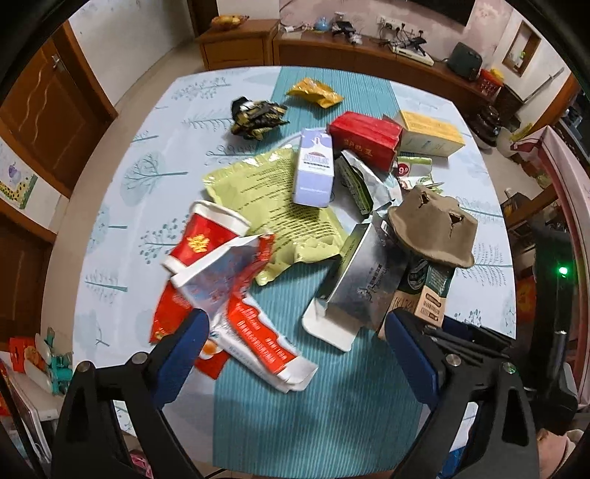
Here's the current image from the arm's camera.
table position in the image - (122, 177)
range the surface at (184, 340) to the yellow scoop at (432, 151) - Not found
